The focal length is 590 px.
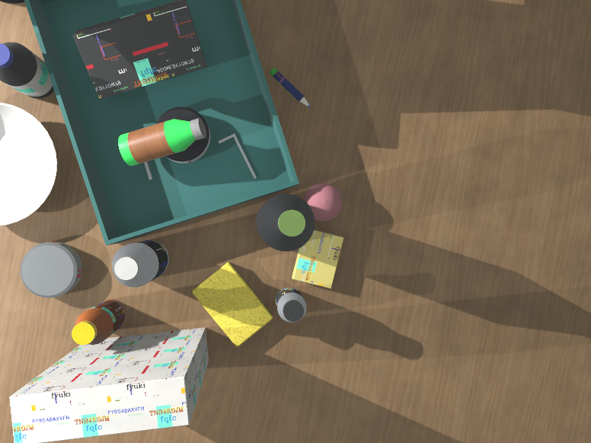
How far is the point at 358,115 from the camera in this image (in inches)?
38.10

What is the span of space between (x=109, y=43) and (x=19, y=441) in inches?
21.21

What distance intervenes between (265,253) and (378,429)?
13.63 inches

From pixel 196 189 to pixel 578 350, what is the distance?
0.697 meters

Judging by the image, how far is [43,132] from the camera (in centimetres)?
88.7

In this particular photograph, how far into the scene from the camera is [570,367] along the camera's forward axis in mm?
997

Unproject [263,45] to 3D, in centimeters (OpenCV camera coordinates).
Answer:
(-5.3, -28.6, 95.6)

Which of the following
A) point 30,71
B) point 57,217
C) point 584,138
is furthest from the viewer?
point 584,138

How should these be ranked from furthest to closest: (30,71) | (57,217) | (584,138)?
(584,138)
(57,217)
(30,71)

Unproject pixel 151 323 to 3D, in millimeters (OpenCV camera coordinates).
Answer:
(-230, 163, 944)

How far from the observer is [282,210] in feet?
2.373

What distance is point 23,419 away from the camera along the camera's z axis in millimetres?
640

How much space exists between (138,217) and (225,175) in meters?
0.153

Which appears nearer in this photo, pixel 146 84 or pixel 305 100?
pixel 146 84

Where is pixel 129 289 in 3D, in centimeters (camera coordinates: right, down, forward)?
(-26.5, 10.9, 94.1)

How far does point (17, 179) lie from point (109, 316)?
10.86 inches

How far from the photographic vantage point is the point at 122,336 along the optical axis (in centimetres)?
93.7

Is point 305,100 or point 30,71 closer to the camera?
point 30,71

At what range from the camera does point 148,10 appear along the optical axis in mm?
879

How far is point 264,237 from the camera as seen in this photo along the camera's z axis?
0.762 metres

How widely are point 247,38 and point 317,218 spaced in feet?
0.965

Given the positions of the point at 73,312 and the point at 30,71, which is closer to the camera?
the point at 30,71

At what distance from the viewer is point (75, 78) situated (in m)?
0.931
